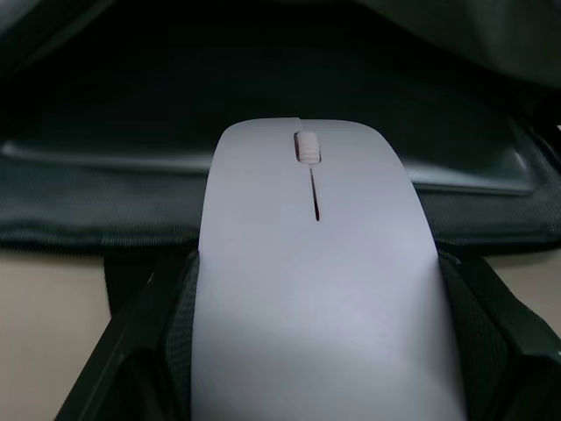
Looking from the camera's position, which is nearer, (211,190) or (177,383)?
(177,383)

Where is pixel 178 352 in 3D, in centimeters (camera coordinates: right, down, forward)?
(-1.9, 2.7, 6.4)

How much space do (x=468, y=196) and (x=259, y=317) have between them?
137 millimetres

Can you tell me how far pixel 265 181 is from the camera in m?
0.096

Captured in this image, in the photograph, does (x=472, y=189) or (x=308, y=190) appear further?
(x=472, y=189)

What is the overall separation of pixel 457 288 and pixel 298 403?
0.041 meters

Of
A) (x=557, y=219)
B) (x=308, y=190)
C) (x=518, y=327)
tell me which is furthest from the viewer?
(x=557, y=219)

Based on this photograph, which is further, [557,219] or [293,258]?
[557,219]

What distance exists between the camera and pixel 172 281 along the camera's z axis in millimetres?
73

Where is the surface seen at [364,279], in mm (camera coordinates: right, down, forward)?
(19, 16, 78)

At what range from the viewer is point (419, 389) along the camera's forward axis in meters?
0.069

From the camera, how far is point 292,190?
0.093 m

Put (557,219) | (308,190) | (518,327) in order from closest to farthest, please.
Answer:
(518,327) → (308,190) → (557,219)

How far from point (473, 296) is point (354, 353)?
2.7cm

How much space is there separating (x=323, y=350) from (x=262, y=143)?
63 mm

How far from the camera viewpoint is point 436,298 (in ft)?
0.253

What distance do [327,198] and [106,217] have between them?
0.094 meters

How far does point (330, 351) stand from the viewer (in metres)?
0.071

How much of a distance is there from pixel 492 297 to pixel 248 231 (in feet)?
0.177

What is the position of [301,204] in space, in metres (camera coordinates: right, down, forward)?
(0.005, -0.001, 0.090)

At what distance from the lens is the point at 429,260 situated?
0.270 feet

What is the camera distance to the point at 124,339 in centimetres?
6.0

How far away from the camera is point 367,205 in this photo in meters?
0.091
